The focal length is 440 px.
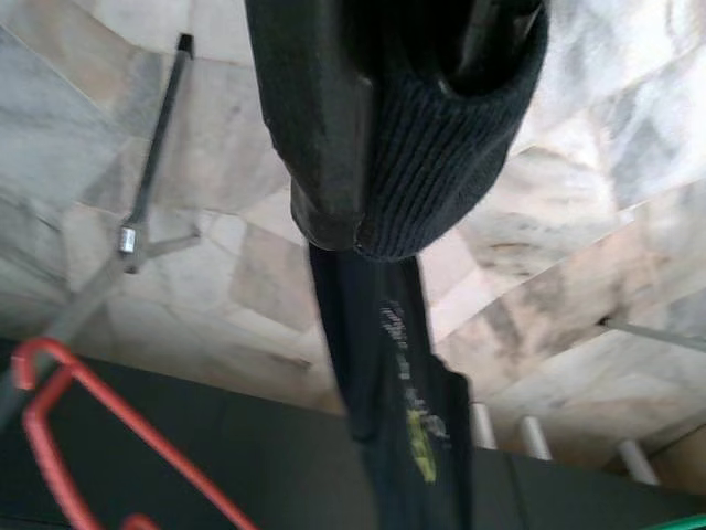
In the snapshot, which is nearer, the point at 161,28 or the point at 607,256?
the point at 161,28

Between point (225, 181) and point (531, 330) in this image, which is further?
point (531, 330)

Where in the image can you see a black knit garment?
(462, 142)

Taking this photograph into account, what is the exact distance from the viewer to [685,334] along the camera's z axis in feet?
3.92

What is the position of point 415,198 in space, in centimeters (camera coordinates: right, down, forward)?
(1.0, -1.1, 6.7)

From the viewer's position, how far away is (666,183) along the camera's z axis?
908 mm

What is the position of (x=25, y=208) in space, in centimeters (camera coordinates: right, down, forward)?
(-72.6, -14.4, 97.5)

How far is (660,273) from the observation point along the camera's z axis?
41.71 inches

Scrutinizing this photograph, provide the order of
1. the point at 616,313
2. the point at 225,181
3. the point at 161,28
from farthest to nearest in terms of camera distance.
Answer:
the point at 616,313 → the point at 225,181 → the point at 161,28

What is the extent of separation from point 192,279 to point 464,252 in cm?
66.5

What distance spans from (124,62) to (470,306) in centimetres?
92.2

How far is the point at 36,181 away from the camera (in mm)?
937

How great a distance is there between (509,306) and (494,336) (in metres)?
0.11

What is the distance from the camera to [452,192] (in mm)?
67

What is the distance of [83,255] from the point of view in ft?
3.46

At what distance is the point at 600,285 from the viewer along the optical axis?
1.08 m

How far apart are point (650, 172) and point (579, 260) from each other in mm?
237

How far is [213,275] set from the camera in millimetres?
1087

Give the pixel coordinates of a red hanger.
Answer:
(44,443)
